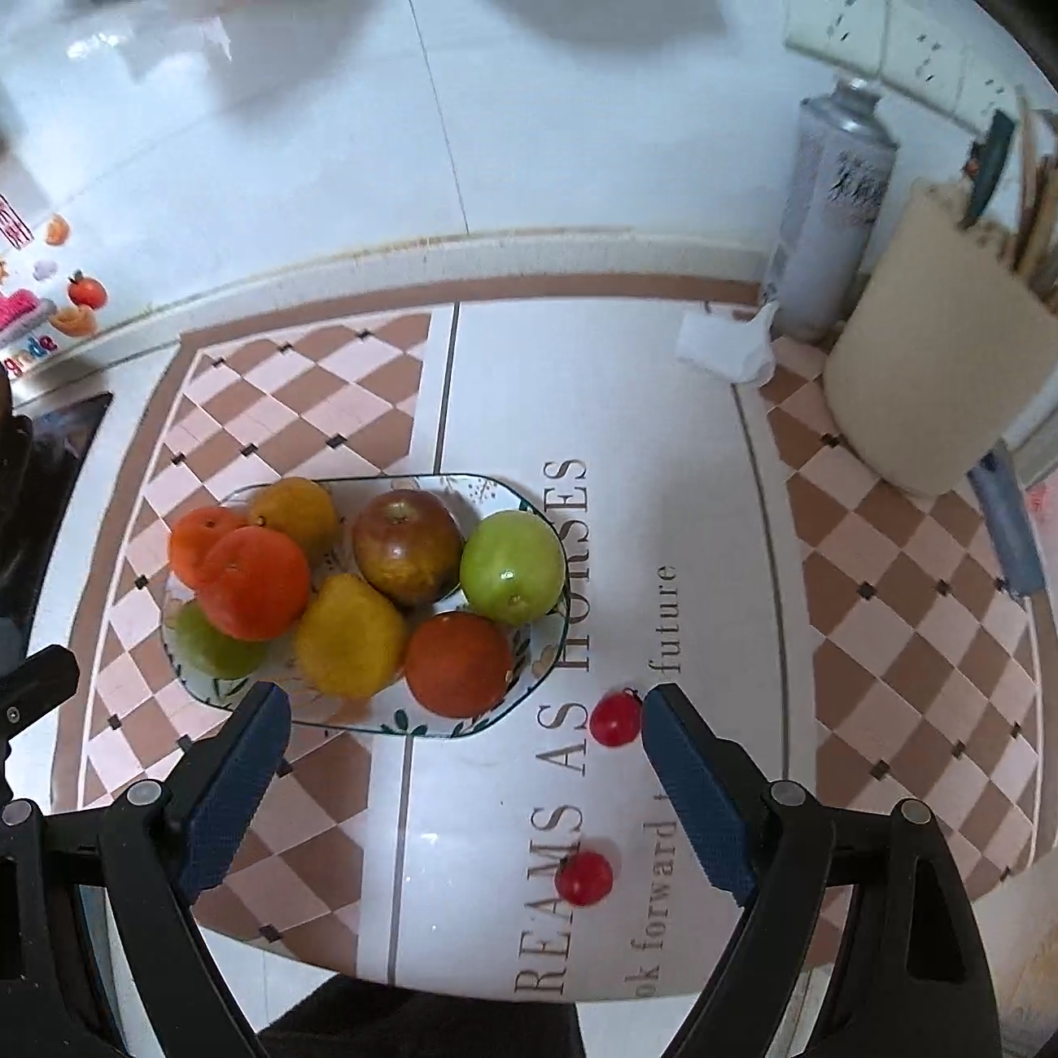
### Which side of the red-brown apple located at (407,545), left or right, should a spoon go if it must sit between the red-brown apple located at (407,545) and the crumpled tissue in the picture?
right

### If the yellow lemon and the crumpled tissue swapped places, on which side of the crumpled tissue would the yellow lemon then be in the image, left or right?
right

### If the photo were rotated 90 degrees clockwise, which would be further left: the crumpled tissue or the red-brown apple located at (407,545)?
the red-brown apple

### From the camera's view, which side of the green apple located at (514,565) faces away from the yellow lemon, right or left, so a sideways reach there won't hit the yellow lemon?
right

